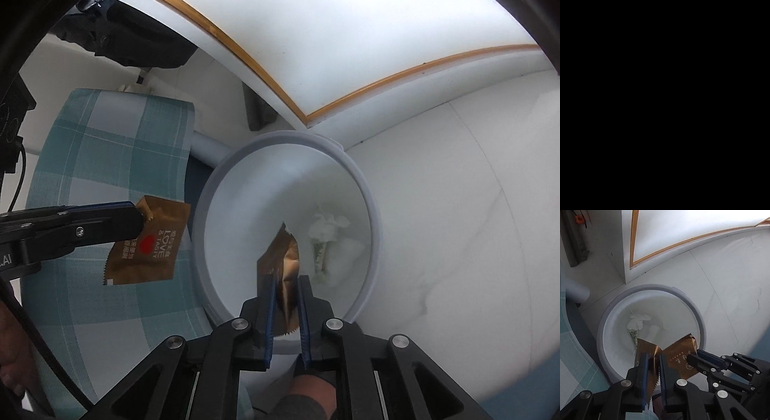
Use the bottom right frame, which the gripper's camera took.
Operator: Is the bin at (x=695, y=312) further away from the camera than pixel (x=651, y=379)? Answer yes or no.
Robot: Yes.
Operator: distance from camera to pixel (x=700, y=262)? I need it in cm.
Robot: 50.3 cm.
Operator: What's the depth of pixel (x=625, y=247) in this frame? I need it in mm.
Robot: 201 mm.
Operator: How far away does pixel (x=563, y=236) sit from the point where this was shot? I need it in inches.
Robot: 13.8 in.
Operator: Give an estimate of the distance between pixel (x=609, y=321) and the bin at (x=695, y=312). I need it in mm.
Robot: 157 mm.
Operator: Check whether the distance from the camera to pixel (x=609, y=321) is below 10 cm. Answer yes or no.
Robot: No.
